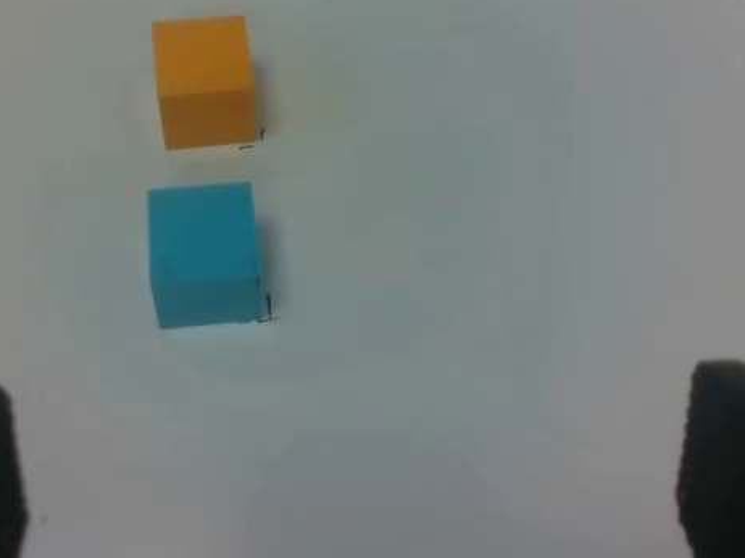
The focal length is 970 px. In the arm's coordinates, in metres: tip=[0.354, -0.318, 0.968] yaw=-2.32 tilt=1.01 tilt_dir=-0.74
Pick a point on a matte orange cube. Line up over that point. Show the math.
Matte orange cube: pixel (203, 62)
Spot straight below the gripper: below the image
Gap right in the image: about -0.048 m
Gap up in the image: about 0.228 m
Image right, in the arm's axes = (cos(yaw), sin(yaw)) = (cos(-2.32), sin(-2.32)) = (-0.681, -0.732)
Image up, in the arm's axes = (-sin(yaw), cos(yaw)) = (0.732, -0.681)
Move = gap right * image right + gap up * image up = -0.048 * (-0.681, -0.732) + 0.228 * (0.732, -0.681) = (0.200, -0.120) m
New position = tip + move = (0.354, -0.318) + (0.200, -0.120) = (0.554, -0.438) m
Length of the move = sqrt(0.200^2 + (-0.120)^2) = 0.233 m
Lined up to begin with (within 0.02 m)? 0.233 >= 0.02, so no
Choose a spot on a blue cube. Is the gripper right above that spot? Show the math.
Blue cube: pixel (203, 244)
Spot straight below the gripper: below the image
Gap right in the image: about -0.045 m
Gap up in the image: about 0.142 m
Image right, in the arm's axes = (cos(yaw), sin(yaw)) = (cos(-2.32), sin(-2.32)) = (-0.681, -0.732)
Image up, in the arm's axes = (-sin(yaw), cos(yaw)) = (0.732, -0.681)
Move = gap right * image right + gap up * image up = -0.045 * (-0.681, -0.732) + 0.142 * (0.732, -0.681) = (0.135, -0.064) m
New position = tip + move = (0.354, -0.318) + (0.135, -0.064) = (0.489, -0.382) m
Length of the move = sqrt(0.135^2 + (-0.064)^2) = 0.149 m
Lined up (within 0.02 m)? 0.149 >= 0.02, so no
